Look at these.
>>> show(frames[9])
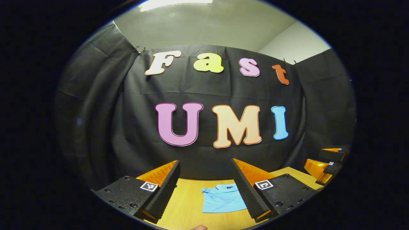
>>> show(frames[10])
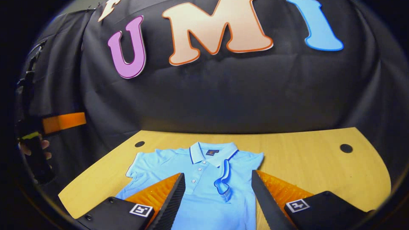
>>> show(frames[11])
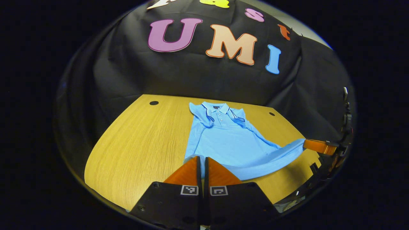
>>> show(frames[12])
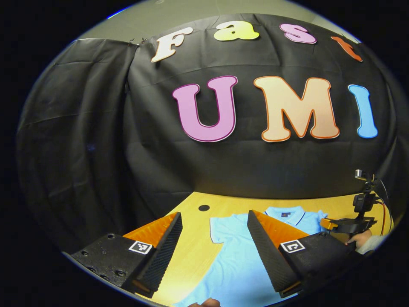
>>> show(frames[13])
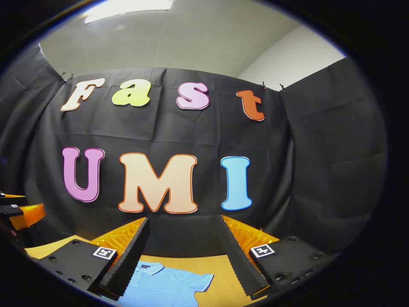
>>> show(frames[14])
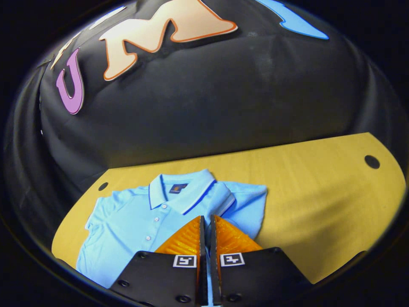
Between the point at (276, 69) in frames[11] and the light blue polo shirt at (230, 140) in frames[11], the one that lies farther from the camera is the point at (276, 69) in frames[11].
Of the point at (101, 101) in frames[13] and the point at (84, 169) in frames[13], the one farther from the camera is the point at (101, 101) in frames[13].
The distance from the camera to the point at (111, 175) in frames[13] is 487 millimetres.
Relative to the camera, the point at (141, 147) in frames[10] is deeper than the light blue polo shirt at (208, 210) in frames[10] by 336 millimetres.
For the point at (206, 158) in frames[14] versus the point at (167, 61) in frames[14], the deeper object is the point at (206, 158) in frames[14].
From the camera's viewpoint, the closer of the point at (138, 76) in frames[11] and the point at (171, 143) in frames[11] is the point at (171, 143) in frames[11].
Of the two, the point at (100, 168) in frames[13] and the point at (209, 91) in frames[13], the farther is the point at (209, 91) in frames[13].
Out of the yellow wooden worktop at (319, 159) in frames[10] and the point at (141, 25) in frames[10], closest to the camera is the yellow wooden worktop at (319, 159) in frames[10].
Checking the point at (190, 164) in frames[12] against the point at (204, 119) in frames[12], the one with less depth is the point at (204, 119) in frames[12].
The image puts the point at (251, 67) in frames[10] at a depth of 389 millimetres.
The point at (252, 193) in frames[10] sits 248 millimetres from the camera.
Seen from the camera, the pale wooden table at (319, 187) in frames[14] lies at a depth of 176 millimetres.
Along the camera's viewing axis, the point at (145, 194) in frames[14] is 316 millimetres out.
